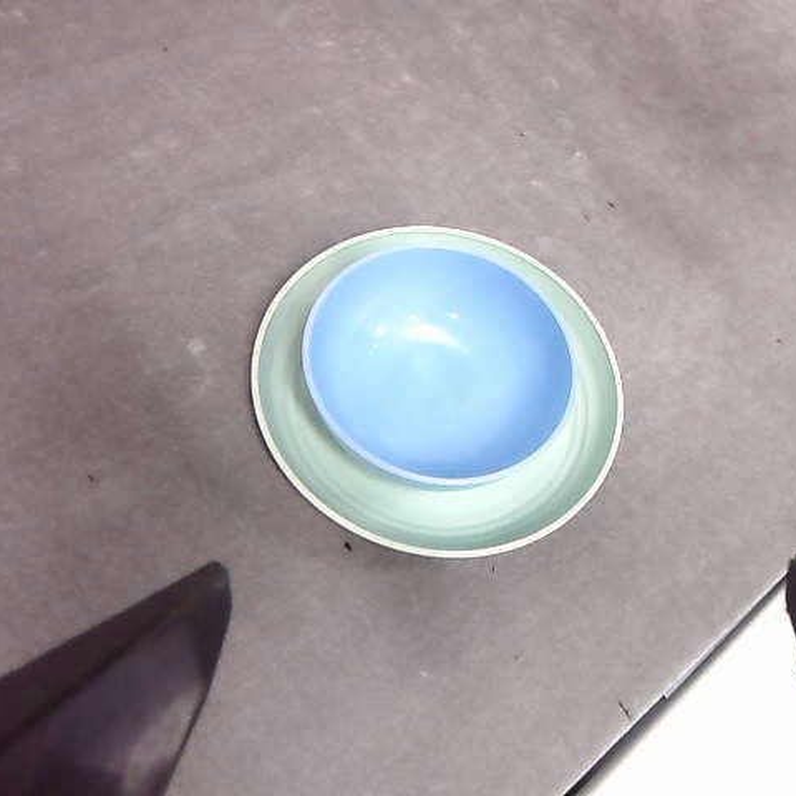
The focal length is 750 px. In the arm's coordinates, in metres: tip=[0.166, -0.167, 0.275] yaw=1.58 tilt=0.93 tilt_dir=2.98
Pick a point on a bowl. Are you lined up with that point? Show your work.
Bowl: pixel (438, 357)
Spot straight below the gripper: (390, 765)
Error right in the image ≈ 0.010 m
Error up in the image ≈ 0.211 m
Image right, in the arm's axes = (cos(yaw), sin(yaw)) = (cos(1.58), sin(1.58)) = (-0.009, 1.000)
Image up, in the arm's axes = (-sin(yaw), cos(yaw)) = (-1.000, -0.009)
Move = error right * image right + error up * image up = 0.010 * (-0.009, 1.000) + 0.211 * (-1.000, -0.009) = (-0.211, 0.008) m
Goal = tip + move = (0.166, -0.167) + (-0.211, 0.008) = (-0.045, -0.159) m
Distance to move = sqrt((-0.211)^2 + 0.008^2) = 0.211 m
Lined up (within 0.02 m)? 0.211 >= 0.02, so no
